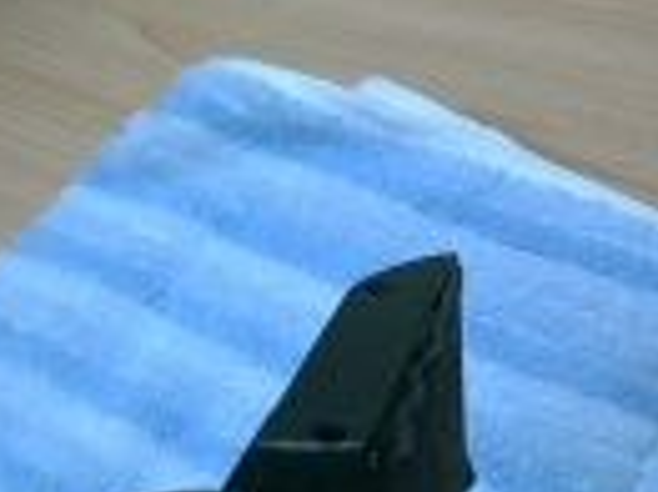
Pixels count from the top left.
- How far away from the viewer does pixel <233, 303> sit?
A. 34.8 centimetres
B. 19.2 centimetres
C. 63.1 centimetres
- B.
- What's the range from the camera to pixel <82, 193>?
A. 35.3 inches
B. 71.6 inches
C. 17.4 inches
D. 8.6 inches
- D.
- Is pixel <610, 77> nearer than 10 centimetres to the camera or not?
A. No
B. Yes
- A.
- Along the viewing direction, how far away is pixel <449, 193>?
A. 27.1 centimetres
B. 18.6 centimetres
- B.
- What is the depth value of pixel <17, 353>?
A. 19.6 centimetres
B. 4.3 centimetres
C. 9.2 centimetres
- A.
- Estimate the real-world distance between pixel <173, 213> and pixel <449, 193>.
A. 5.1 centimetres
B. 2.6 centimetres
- A.
